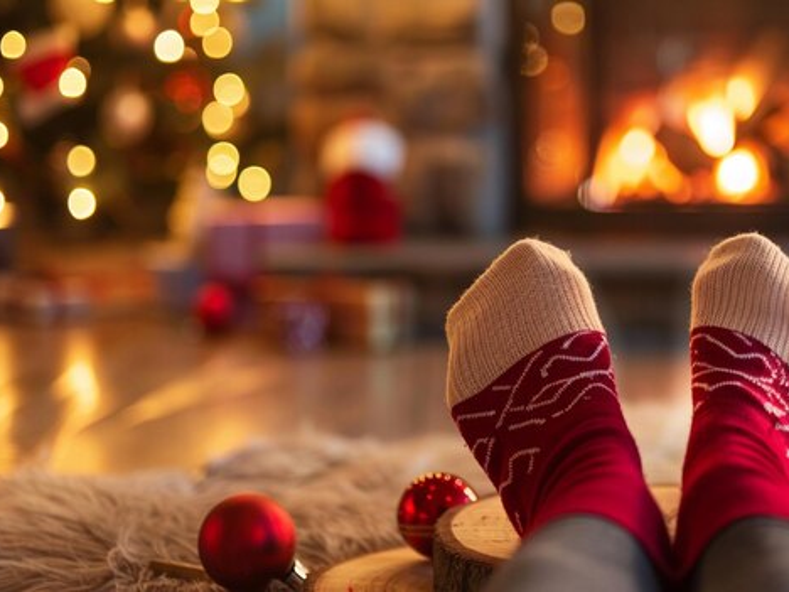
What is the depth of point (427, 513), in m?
1.38
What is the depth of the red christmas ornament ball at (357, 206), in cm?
352.7
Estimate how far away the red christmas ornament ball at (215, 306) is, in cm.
350.8
